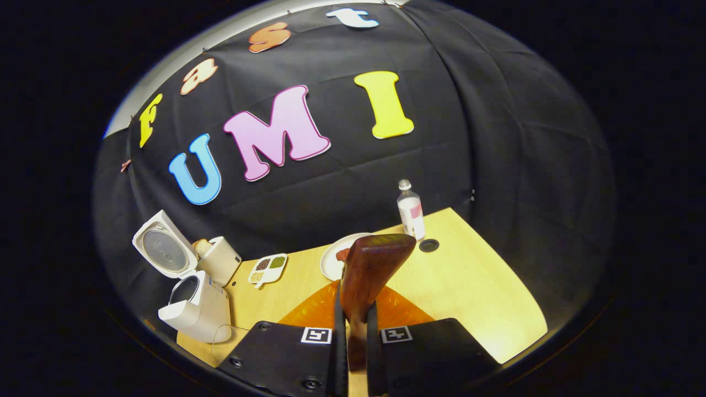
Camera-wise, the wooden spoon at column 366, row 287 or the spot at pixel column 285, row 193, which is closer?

The wooden spoon at column 366, row 287.

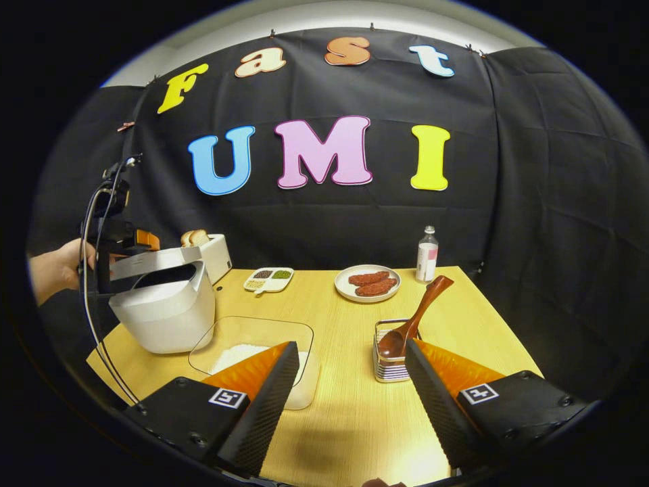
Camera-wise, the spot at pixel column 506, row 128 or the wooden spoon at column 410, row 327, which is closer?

The wooden spoon at column 410, row 327.

